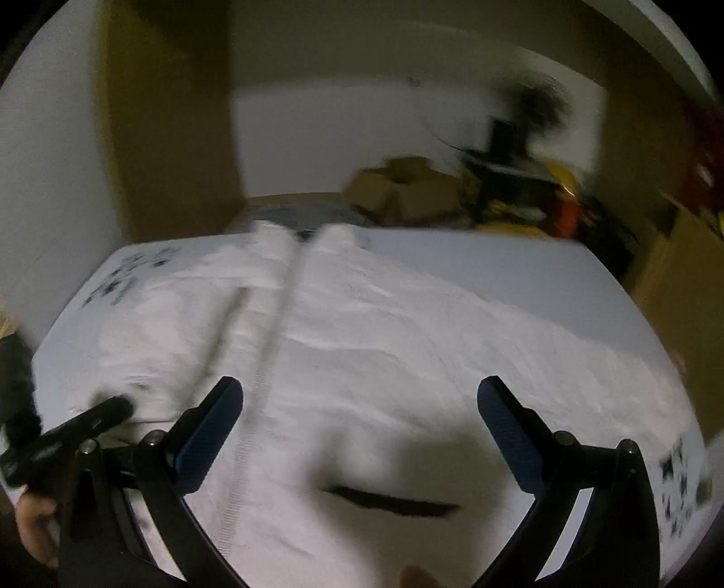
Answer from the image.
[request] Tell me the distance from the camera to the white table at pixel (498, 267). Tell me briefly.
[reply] 491 mm or so.
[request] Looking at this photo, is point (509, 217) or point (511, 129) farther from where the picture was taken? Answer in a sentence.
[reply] Point (509, 217) is farther.
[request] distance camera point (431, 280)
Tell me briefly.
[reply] Maybe 429 mm.
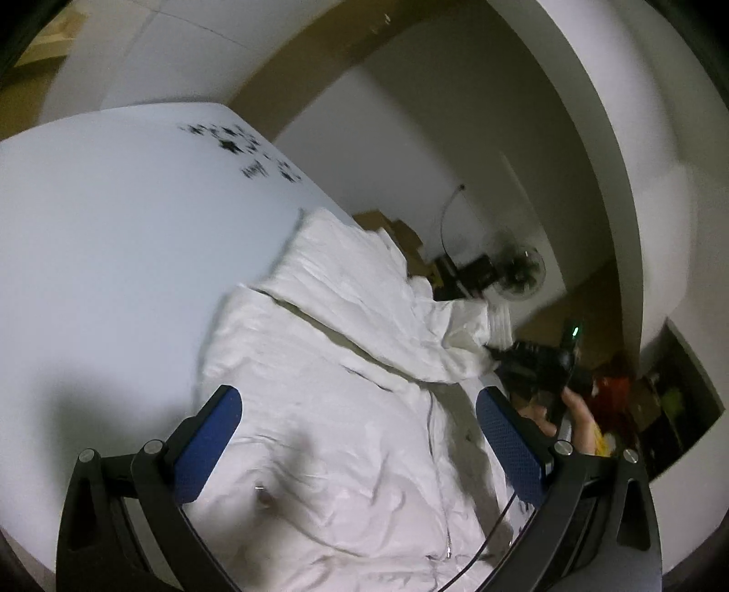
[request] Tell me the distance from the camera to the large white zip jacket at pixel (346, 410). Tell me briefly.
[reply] 247 mm or so.
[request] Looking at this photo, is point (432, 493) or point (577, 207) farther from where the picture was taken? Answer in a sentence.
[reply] Point (577, 207) is farther.
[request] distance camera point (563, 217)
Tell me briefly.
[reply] Maybe 1873 mm.
